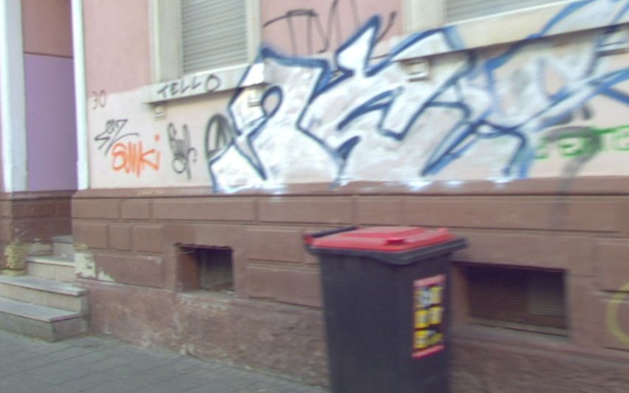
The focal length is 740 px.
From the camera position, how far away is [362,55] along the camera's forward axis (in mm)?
4367

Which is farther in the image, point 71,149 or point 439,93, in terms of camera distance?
point 71,149

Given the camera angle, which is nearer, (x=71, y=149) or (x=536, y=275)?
(x=536, y=275)

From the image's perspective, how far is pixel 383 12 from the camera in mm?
4238

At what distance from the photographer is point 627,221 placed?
324 centimetres

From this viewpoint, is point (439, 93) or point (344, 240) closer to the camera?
point (344, 240)

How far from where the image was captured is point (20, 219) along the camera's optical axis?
7.73 meters

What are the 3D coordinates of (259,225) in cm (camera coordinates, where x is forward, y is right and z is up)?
(498, -37, -19)

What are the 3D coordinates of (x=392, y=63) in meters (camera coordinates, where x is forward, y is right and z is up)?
(4.23, 0.45, 0.75)

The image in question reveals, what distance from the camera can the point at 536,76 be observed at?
3617mm

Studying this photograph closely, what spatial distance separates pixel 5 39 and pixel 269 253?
442 centimetres

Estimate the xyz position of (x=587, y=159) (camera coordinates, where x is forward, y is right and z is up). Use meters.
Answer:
(3.42, 1.30, 0.17)

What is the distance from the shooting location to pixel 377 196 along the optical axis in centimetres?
428

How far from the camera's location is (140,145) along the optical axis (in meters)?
6.05

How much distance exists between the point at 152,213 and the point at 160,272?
0.46 metres

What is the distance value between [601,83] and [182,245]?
11.1 ft

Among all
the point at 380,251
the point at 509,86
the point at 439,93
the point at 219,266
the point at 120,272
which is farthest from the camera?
the point at 120,272

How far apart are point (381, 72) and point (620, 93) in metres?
1.42

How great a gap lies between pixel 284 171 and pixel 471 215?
59.5 inches

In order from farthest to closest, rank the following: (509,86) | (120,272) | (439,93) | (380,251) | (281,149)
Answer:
(120,272), (281,149), (439,93), (509,86), (380,251)

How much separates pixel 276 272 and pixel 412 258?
1.66 m

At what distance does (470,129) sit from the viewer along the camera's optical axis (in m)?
3.88

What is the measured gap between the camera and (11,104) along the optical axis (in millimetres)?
7728
